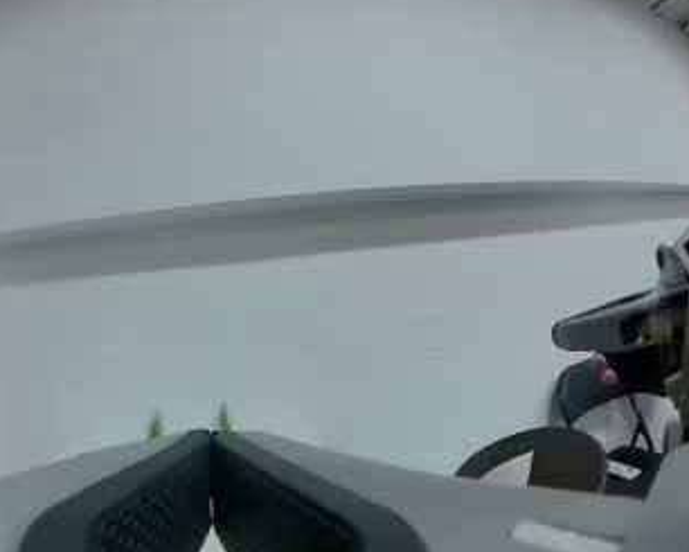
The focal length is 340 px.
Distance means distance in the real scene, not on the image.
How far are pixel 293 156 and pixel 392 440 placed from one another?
994mm

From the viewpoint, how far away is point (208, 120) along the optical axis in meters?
0.960

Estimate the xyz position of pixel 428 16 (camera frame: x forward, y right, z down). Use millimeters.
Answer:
(1340, 445, -1092)

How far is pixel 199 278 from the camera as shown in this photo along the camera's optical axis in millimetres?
1036

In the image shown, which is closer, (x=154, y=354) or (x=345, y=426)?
(x=154, y=354)

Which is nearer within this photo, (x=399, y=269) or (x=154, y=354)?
(x=154, y=354)

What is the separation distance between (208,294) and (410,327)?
706mm

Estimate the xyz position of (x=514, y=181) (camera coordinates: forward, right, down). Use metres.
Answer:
(1.293, 0.645, -0.337)

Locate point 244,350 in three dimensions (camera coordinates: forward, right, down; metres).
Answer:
(1.047, -0.309, 0.243)

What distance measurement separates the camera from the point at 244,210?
3.459 ft

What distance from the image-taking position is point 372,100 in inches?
45.42

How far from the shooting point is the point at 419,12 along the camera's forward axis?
133.0cm

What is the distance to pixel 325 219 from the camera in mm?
1209

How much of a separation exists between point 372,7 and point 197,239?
1202 millimetres

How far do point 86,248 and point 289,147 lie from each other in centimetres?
77.4

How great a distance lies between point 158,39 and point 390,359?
1419 mm

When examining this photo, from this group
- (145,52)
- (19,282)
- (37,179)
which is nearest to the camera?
(37,179)

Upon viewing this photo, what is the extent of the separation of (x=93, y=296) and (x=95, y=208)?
1.031 ft

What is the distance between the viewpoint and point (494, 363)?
1.337m

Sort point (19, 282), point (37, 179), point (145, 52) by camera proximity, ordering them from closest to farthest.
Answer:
point (37, 179), point (19, 282), point (145, 52)

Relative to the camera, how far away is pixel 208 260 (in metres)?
1.054

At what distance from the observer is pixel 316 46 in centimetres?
113.3

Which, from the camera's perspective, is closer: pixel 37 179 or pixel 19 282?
pixel 37 179
